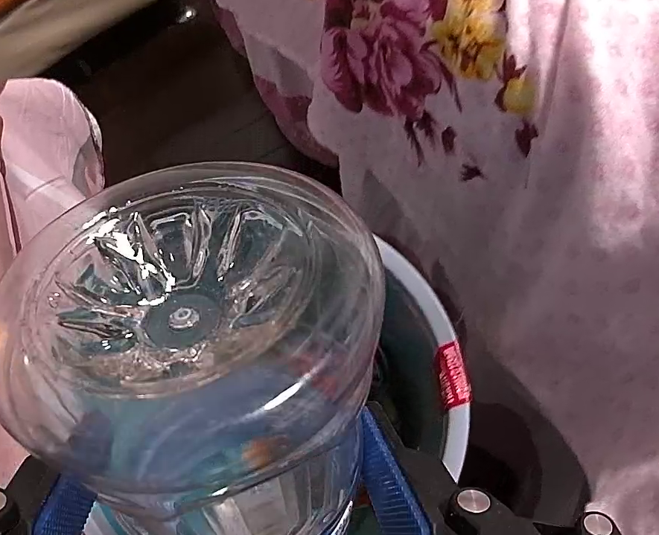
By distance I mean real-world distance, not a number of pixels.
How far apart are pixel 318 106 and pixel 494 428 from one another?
0.309m

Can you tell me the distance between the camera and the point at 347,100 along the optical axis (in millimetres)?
300

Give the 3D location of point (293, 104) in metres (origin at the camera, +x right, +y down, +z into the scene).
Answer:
(-0.037, -0.193, 0.519)

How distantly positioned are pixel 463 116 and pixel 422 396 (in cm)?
15.6

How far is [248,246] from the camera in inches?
3.74

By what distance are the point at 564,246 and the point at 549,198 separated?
2.0 centimetres

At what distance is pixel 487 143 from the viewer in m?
0.203

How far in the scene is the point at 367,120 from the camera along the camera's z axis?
0.304 metres

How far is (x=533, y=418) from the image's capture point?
32.0 centimetres

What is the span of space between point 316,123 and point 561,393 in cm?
26.2

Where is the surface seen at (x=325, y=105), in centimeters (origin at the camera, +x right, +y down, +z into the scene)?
(0.1, -12.0, 32.7)

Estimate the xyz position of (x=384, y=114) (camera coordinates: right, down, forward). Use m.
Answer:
(0.038, -0.098, 0.284)

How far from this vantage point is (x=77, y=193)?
16.87 inches

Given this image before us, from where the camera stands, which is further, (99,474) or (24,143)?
(24,143)

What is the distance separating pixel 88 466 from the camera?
6.3 centimetres

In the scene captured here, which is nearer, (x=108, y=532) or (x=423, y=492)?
(x=423, y=492)

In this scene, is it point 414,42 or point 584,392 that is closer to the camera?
point 584,392

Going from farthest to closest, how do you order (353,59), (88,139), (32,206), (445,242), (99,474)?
(88,139) > (32,206) > (445,242) > (353,59) > (99,474)

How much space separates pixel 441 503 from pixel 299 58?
38.2 centimetres

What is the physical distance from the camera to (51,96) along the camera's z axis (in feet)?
1.490

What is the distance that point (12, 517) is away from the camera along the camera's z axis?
0.058 meters

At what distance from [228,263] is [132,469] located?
4.6cm

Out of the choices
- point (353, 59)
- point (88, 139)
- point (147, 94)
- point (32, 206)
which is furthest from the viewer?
point (147, 94)
